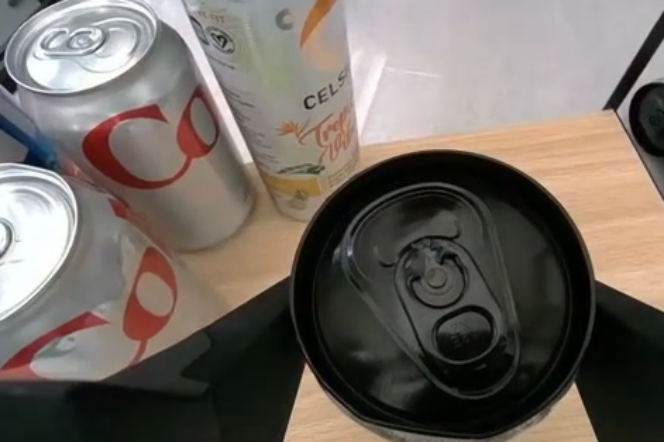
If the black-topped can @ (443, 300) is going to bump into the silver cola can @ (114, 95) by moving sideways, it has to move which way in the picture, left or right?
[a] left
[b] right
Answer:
[a] left
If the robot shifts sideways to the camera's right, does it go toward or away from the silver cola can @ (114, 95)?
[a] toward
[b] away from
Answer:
[b] away from
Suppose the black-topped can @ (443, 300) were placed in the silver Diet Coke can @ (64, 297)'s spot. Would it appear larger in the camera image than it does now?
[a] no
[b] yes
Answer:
[a] no
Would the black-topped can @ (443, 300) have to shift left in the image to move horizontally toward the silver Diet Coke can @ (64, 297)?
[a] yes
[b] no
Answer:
[a] yes
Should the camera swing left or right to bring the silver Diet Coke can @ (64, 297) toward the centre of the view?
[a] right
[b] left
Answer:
[b] left
